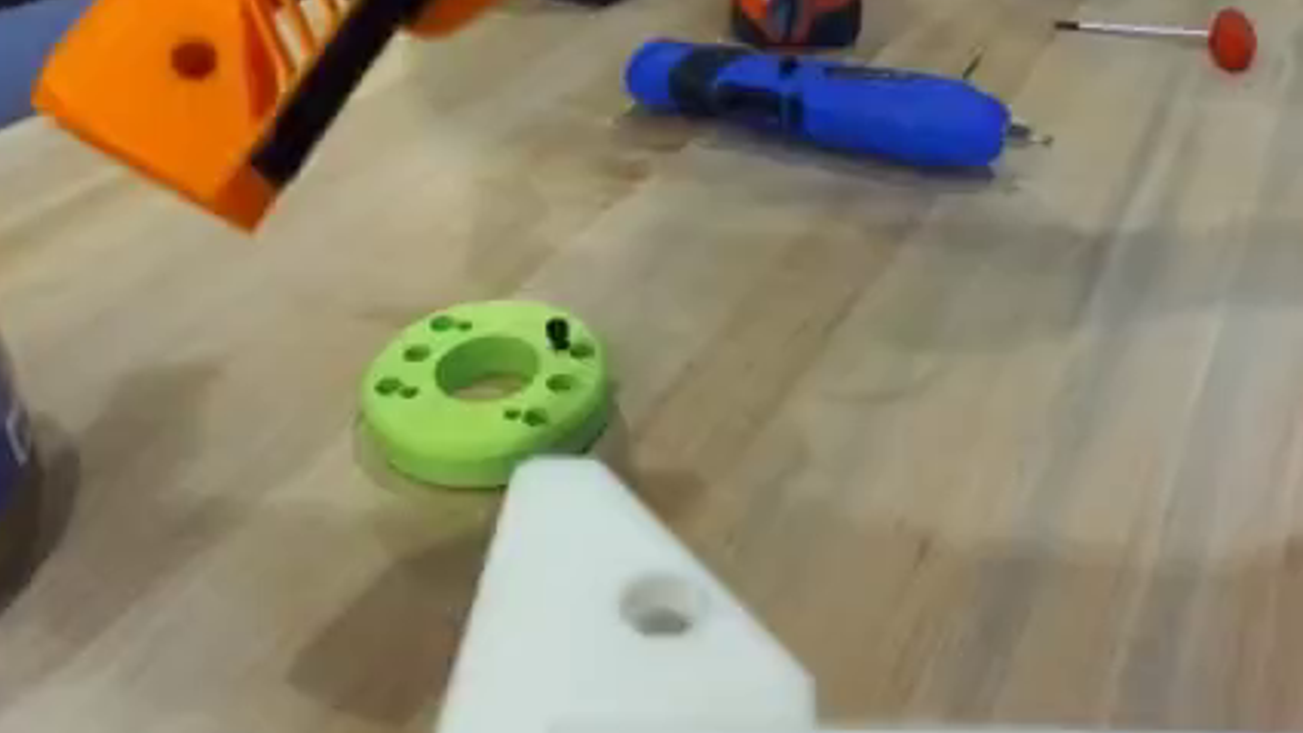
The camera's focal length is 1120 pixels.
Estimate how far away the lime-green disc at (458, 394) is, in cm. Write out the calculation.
Real size ≈ 8.6 cm
Endpoints: (363, 394), (608, 394)
Size in the image = 608 - 363 = 245 px
Depth = focal length · real size / size in the image = 1120 · 8.6 / 245 = 39.3 cm
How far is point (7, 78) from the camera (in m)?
1.325
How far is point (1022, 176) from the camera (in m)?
0.579
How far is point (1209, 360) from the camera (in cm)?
46.2
